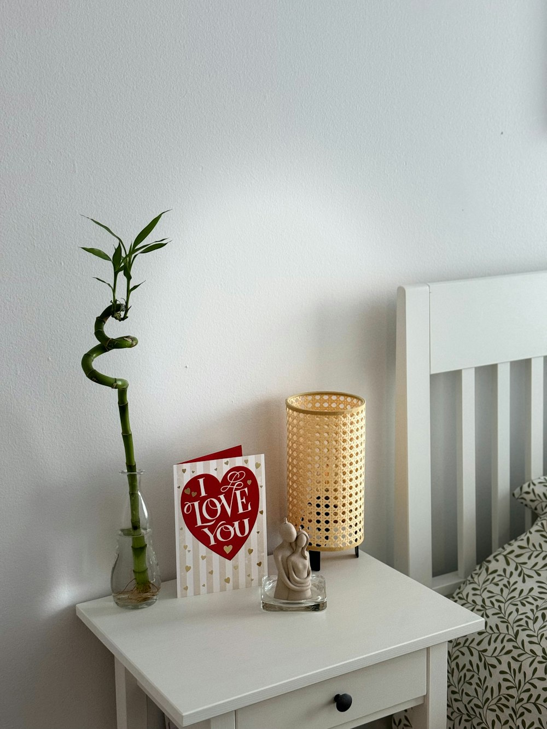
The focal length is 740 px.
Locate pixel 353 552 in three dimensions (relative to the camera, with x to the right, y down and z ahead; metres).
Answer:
(0.14, 0.34, 1.34)

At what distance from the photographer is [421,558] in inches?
56.6

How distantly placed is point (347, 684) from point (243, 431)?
18.0 inches

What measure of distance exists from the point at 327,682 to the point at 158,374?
1.73 feet

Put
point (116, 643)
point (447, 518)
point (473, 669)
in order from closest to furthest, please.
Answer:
1. point (116, 643)
2. point (473, 669)
3. point (447, 518)

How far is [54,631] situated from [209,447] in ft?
1.24

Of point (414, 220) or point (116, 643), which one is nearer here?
point (116, 643)

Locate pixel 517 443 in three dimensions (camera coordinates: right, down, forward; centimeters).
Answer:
(55, 18, 166)

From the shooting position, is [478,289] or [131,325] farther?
[478,289]

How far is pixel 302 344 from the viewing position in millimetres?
1336

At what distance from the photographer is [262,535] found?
3.93ft

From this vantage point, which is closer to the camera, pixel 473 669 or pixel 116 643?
pixel 116 643

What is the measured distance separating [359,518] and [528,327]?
567 mm

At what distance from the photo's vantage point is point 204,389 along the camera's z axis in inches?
49.2

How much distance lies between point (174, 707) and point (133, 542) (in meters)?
0.28

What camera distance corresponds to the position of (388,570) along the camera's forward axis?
1258 mm

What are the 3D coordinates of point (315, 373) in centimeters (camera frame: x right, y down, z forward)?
(8, 2, 136)

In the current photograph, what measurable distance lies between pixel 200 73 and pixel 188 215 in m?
0.22

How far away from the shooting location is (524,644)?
49.3 inches

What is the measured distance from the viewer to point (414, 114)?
4.55 feet

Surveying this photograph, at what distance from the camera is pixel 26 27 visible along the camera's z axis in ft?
3.38

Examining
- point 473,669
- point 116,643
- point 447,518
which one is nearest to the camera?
point 116,643

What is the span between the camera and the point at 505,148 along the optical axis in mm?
1510
